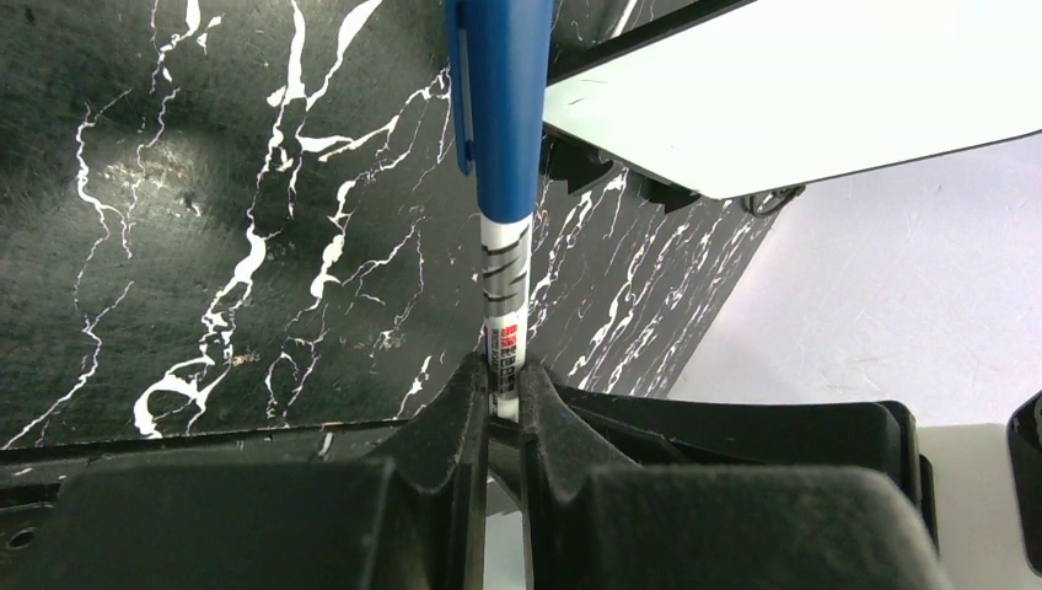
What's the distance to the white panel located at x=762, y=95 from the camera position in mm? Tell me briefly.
231mm from the camera.
